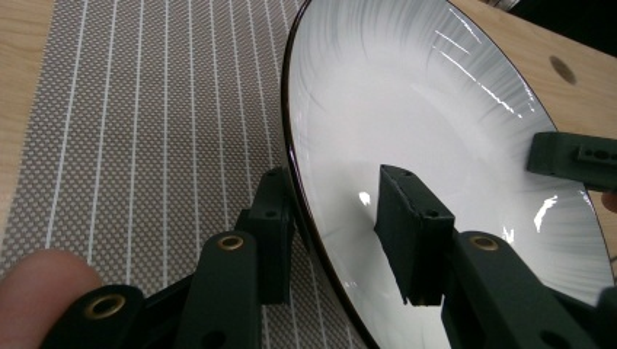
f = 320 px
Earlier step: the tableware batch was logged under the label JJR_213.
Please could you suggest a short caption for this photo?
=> Gripper at the edge of a tilted plate
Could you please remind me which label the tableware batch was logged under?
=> JJR_213
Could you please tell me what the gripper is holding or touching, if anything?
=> A white plate with a dark rim
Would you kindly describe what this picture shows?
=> Dark gripper jaws are positioned on either side of the rim of a tilted, glossy white plate, with a grey striped mat on a wooden surface beneath and a fingertip at the lower left.
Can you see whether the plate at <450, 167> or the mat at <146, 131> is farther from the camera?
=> The plate.
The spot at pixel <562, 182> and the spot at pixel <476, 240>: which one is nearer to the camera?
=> The spot at pixel <476, 240>.
